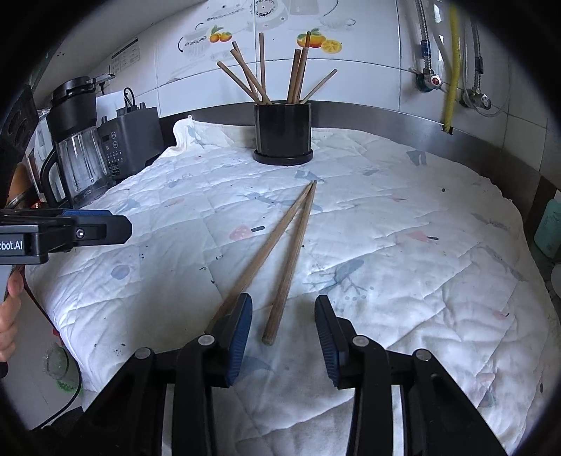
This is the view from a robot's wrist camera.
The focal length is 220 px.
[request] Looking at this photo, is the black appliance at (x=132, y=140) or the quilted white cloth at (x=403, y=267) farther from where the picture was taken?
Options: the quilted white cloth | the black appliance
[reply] the black appliance
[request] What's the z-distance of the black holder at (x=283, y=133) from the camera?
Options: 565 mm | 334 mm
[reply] 334 mm
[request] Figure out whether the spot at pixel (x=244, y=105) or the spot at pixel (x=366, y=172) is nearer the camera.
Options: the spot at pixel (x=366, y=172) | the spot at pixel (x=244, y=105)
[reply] the spot at pixel (x=366, y=172)
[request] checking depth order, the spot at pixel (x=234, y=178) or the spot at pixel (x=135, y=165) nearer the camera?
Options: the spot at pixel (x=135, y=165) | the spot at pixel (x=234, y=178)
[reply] the spot at pixel (x=234, y=178)
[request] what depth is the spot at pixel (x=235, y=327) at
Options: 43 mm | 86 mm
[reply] 86 mm
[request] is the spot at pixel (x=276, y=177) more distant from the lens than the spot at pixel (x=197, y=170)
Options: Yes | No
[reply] No
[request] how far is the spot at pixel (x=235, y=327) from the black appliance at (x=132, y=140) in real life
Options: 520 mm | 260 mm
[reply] 520 mm
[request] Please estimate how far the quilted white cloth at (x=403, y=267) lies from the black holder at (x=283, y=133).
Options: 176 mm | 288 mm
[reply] 288 mm
